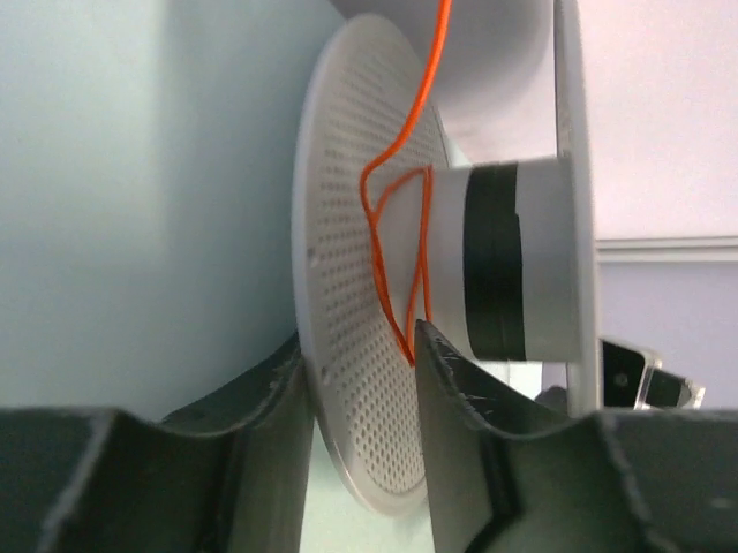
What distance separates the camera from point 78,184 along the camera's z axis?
0.085 m

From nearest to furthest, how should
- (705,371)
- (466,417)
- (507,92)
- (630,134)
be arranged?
(466,417) < (507,92) < (630,134) < (705,371)

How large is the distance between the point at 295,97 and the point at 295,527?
0.393 feet

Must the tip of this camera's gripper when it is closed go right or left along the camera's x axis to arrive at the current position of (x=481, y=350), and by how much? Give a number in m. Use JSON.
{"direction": "right", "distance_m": 0.046}

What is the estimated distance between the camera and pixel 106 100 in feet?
0.293

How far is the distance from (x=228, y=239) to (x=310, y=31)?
0.080 meters

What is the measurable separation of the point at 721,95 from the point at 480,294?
21.5 centimetres

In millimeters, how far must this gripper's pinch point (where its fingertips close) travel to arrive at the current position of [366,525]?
90

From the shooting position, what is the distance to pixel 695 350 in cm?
59.3

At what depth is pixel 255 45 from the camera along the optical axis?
12.5cm

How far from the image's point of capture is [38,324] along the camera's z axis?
7.8 centimetres

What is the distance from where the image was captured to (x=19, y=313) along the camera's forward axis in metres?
0.076

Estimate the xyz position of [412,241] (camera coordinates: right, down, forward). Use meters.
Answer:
(0.017, -0.014, 0.179)

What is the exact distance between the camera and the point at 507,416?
0.074 meters

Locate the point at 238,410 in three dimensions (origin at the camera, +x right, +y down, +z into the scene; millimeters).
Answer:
(-23, 24, 79)

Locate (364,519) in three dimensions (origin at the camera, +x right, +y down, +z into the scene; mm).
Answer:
(-2, 99, 181)

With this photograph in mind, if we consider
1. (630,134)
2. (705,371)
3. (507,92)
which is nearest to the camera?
(507,92)

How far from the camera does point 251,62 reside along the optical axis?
12.4cm

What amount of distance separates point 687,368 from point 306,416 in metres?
0.667

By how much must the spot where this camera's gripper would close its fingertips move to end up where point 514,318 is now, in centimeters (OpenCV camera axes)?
(5.5, -0.2, 1.6)

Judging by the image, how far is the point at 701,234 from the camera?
583 millimetres

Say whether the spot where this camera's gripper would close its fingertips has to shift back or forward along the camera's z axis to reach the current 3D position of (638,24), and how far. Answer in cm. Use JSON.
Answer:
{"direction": "forward", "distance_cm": 5.2}

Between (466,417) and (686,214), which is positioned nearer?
(466,417)

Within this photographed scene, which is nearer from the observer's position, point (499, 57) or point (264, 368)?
point (264, 368)

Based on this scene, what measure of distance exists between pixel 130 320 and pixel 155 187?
0.030 metres

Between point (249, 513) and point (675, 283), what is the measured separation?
27.80 inches
